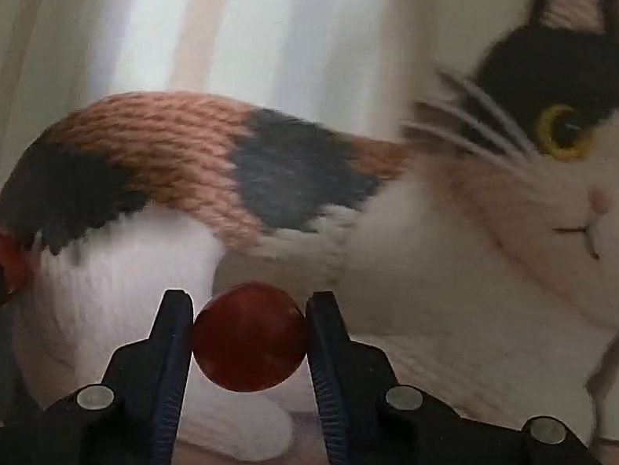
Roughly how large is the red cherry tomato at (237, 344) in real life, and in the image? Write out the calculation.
Actual size: about 2.7 cm
Edge pixels: (199, 367), (299, 310)
Size in the image = sqrt((299 - 199)^2 + (367 - 310)^2) = 115 px
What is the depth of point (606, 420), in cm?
10.4
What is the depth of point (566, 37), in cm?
11.6
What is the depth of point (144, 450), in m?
0.07
